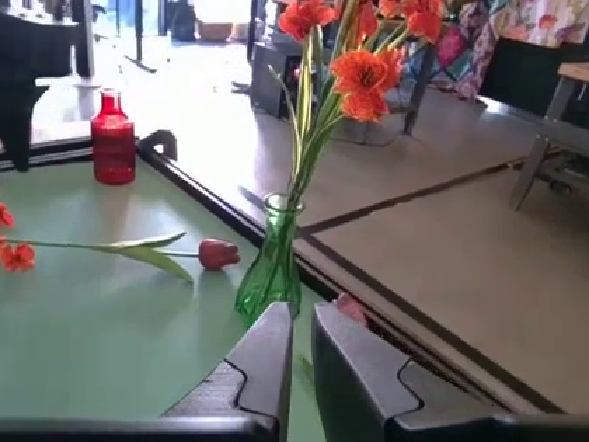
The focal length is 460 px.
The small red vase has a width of 57 millimetres.
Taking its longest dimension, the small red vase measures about 132 millimetres.
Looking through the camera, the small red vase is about 627 millimetres away.
